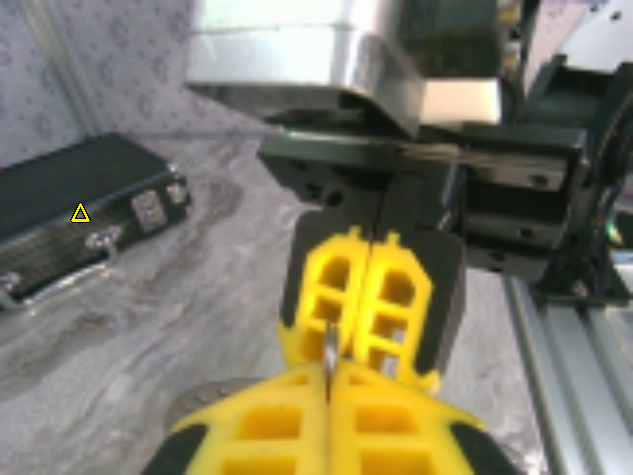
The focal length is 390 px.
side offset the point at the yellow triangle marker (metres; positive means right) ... -0.23
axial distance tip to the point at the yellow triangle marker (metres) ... 0.27
